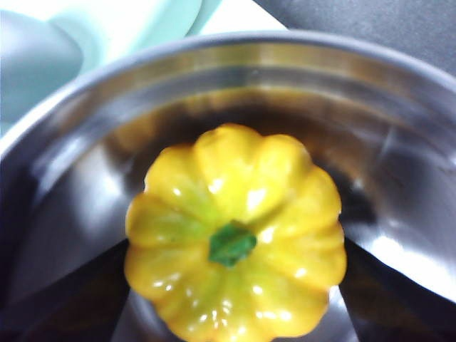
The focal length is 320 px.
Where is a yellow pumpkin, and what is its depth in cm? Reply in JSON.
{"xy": [236, 235], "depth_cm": 9.7}
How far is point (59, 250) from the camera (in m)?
0.12
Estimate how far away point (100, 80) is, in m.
0.09
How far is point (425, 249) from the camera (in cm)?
12.8
